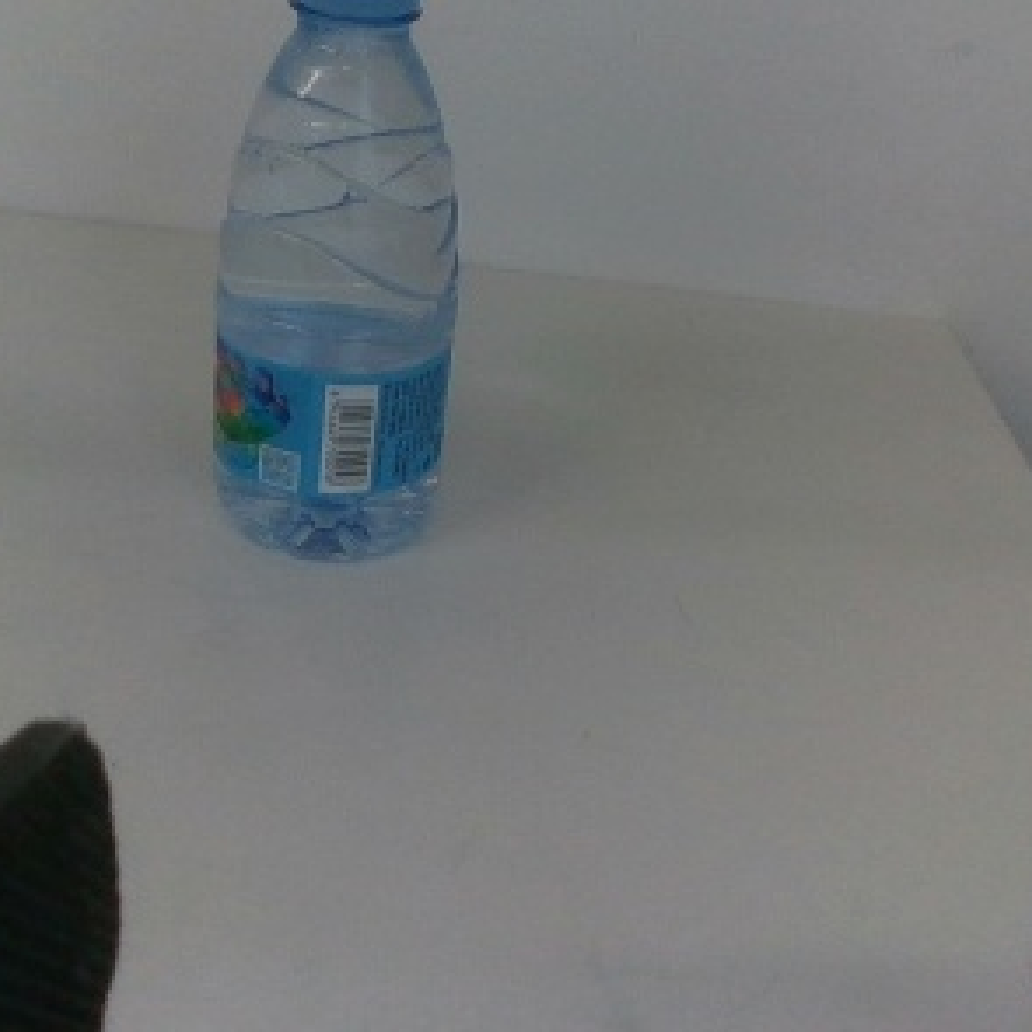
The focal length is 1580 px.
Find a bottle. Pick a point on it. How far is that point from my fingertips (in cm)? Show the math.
Where the fingertips would meet: pixel (585, 837), depth ~ 11.9 cm
Bottle: pixel (337, 274), depth ~ 41.8 cm
Forward = object depth - fingertip depth = 41.8 - 11.9 = 29.9 cm
Right of the fingertips ~ -4.7 cm
Down from the fingertips ~ -6.8 cm
Total distance = sqrt(forward**2 + right**2 + down**2) = sqrt(29.9**2 + (-4.7)**2 + (-6.8)**2) = 31.0 cm
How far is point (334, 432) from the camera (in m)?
0.434
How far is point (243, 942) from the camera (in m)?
0.322
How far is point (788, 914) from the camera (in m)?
0.349
